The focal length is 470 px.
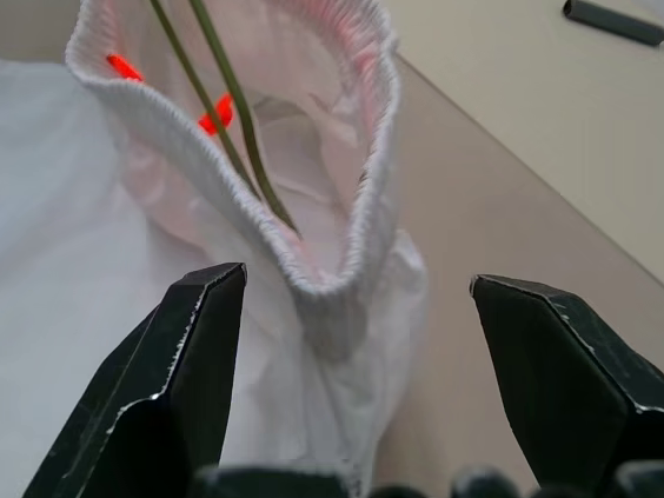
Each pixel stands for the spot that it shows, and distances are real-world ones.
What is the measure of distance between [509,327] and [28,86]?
315mm

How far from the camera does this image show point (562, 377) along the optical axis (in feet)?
0.228

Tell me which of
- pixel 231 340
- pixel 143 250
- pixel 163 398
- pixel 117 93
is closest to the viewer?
pixel 163 398

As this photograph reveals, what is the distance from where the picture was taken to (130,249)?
23.7 cm

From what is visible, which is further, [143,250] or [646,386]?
[143,250]

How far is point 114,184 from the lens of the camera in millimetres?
258

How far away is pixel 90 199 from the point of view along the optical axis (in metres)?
0.250

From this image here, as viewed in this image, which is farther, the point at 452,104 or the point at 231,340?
the point at 452,104

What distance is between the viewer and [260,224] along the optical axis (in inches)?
3.78

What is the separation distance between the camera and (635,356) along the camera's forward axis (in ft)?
0.210

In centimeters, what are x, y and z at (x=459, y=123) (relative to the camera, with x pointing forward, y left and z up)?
(35.8, -9.8, 9.7)

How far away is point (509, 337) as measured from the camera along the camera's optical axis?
0.285 feet

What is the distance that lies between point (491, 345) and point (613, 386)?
0.035 metres

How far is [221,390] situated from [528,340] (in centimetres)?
5.3

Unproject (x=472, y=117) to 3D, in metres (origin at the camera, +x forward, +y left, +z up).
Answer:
(0.369, -0.111, 0.105)

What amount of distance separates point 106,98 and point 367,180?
0.086m

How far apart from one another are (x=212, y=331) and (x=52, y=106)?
27.2 cm

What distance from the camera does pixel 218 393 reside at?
0.252 ft

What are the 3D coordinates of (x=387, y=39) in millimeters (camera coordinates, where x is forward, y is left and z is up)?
(149, -18, 67)

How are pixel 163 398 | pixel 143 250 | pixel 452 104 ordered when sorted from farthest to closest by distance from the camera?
1. pixel 452 104
2. pixel 143 250
3. pixel 163 398

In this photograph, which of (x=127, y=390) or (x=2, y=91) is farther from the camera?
(x=2, y=91)

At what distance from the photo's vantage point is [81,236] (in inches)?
9.32

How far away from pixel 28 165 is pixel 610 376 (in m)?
0.286
